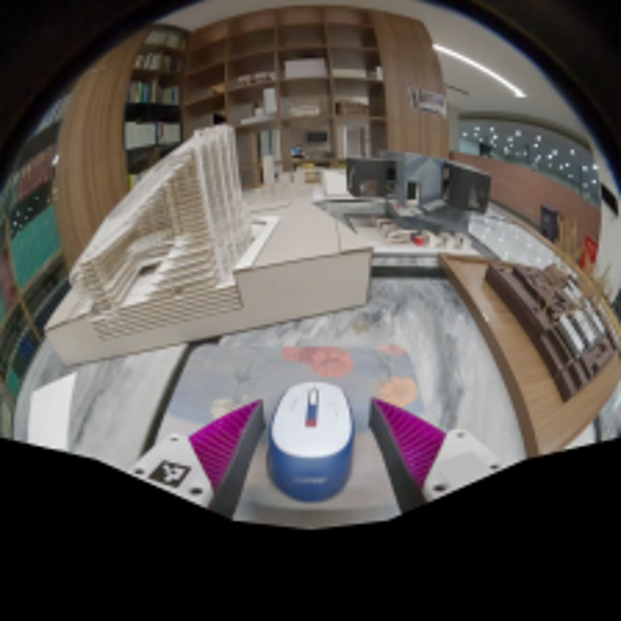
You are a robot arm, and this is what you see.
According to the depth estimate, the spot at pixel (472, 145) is 431 centimeters from the camera.
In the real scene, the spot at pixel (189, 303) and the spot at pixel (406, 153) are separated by 48 centimeters, point to point.
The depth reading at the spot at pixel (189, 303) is 26 centimeters.
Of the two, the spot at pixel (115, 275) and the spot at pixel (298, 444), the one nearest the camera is the spot at pixel (298, 444).
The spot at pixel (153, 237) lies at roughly 31 centimeters from the camera.
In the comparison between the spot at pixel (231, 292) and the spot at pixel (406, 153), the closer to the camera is the spot at pixel (231, 292).
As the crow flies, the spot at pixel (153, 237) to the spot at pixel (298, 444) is 35 centimeters.
